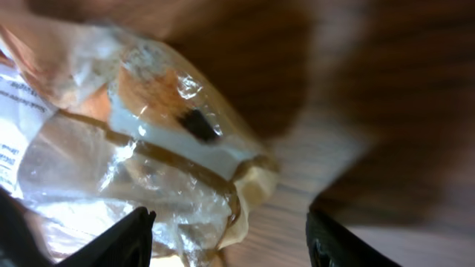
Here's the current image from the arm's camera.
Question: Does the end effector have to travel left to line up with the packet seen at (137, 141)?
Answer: Yes.

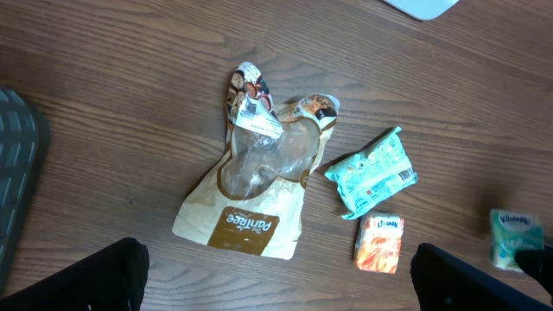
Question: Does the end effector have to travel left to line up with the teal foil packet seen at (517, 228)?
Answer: No.

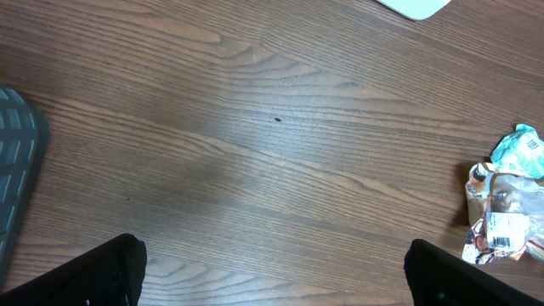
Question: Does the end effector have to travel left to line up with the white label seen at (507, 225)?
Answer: No.

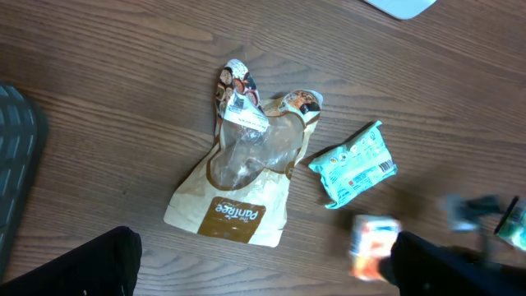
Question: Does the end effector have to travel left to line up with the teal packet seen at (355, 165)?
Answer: No.

